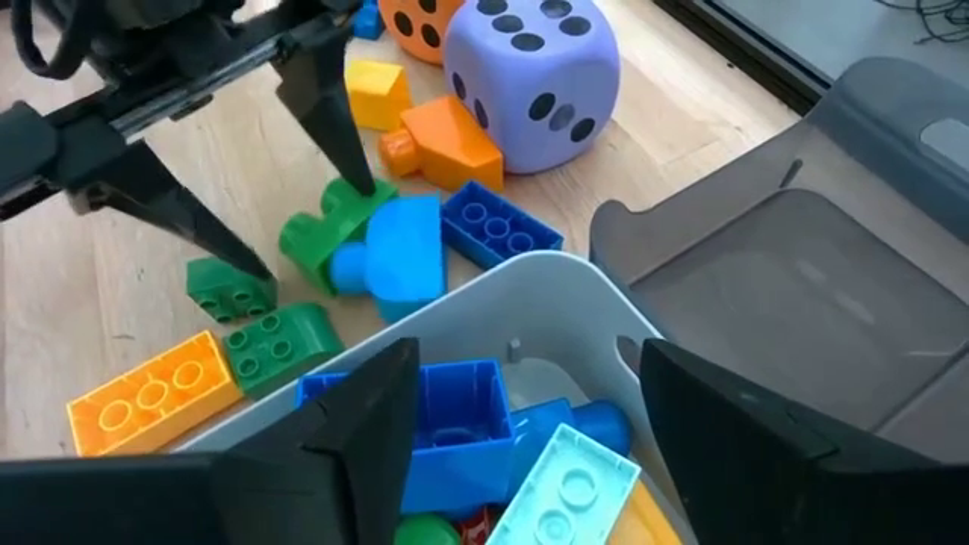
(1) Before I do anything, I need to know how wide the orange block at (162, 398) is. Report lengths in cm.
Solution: Around 3.6 cm
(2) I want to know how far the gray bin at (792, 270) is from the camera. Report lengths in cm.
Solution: Around 26.0 cm
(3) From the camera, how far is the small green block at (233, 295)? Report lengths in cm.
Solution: Around 23.3 cm
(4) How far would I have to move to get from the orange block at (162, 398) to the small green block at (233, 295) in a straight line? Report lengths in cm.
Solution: Around 5.3 cm
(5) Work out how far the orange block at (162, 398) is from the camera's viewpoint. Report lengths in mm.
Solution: Around 211 mm
